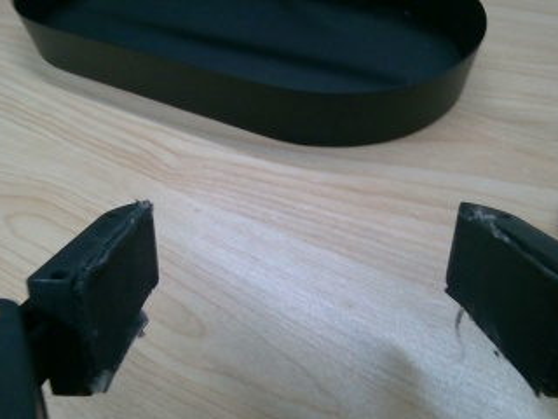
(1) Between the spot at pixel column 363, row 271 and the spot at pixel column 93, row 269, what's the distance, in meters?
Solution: 0.095 meters
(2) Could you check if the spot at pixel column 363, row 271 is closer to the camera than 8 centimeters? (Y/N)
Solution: N
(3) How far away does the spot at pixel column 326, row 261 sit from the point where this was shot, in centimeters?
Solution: 13.9 centimeters
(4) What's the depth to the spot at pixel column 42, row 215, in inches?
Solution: 6.2 inches
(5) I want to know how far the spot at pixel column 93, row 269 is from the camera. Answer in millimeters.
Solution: 66 millimeters
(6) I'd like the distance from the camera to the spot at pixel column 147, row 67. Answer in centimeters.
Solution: 18.9 centimeters
